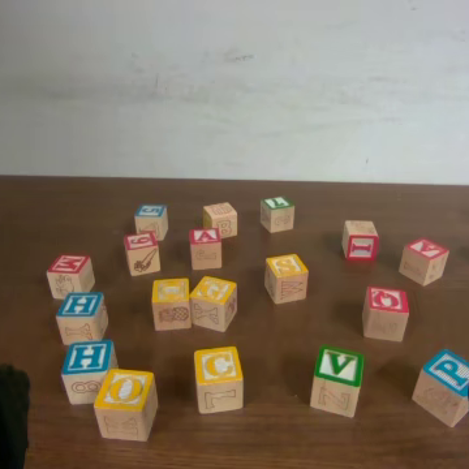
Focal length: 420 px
width of the blue-faced cube at 89,358 (m): 0.029
straight-line distance the wooden cube at 442,386 to the blue-faced cube at 89,358 (m): 0.233
